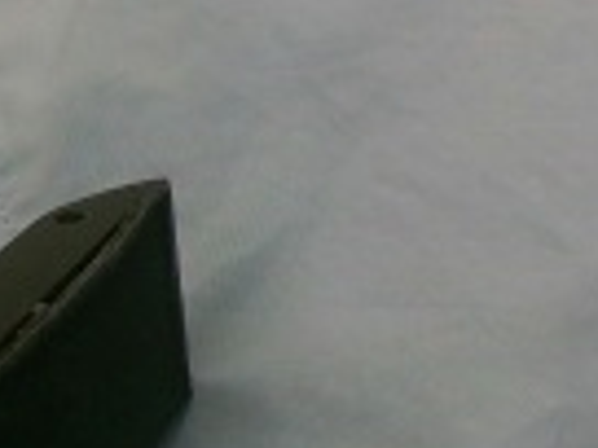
Pixel (28,410) appears at a camera distance of 0.071 m.
Pixel (151,32) appears at a camera distance of 0.121 m.
Pixel (239,292) appears at a camera distance of 0.106 m.
Pixel (195,129) appears at a camera distance of 0.115 m.
Pixel (85,322) appears at a camera distance of 0.077 m.
Pixel (402,371) appears at a camera distance of 0.097 m.
The distance from the camera to pixel (494,397) comes out to 0.093 m.
The Euclidean distance from pixel (195,129) to pixel (239,292) measures 0.021 m.
